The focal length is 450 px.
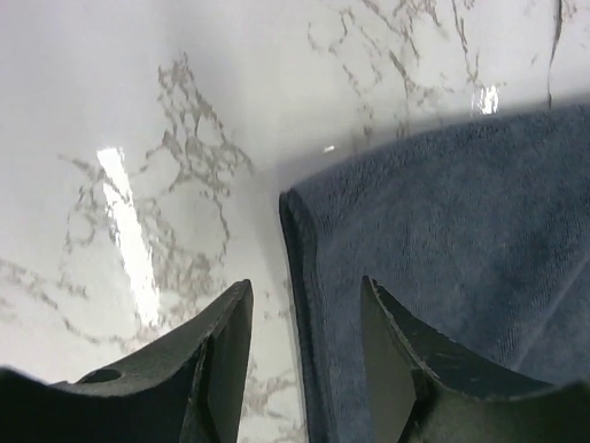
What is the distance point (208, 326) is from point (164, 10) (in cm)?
11.1

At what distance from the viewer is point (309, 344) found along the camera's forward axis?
0.655 feet

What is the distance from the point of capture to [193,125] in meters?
0.167

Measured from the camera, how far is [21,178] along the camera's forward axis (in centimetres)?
16.1

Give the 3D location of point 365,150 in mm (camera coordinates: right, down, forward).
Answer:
(28, -27, 176)

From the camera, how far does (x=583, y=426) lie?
0.109ft

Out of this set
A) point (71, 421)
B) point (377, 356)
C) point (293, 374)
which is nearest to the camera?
point (71, 421)

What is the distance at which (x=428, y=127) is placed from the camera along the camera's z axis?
0.184 m

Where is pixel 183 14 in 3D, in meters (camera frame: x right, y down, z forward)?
(-0.038, -0.071, 0.156)

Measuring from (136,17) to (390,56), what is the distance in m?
0.092

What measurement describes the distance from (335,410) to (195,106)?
0.148m

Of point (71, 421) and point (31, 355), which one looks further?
point (31, 355)

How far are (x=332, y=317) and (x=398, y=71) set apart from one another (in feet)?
0.340

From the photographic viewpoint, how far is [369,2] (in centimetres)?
16.6

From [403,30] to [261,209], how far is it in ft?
0.288

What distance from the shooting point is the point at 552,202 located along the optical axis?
0.195m

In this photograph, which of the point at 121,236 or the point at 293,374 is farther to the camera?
the point at 293,374

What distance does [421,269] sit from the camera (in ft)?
0.633

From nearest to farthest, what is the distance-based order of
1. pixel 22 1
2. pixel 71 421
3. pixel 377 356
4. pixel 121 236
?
pixel 71 421
pixel 377 356
pixel 22 1
pixel 121 236

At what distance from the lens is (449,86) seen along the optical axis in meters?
0.181

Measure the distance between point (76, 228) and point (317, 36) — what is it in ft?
0.376

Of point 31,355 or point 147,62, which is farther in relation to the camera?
point 31,355

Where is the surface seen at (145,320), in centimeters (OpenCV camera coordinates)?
(-6.2, 4.1, 18.6)
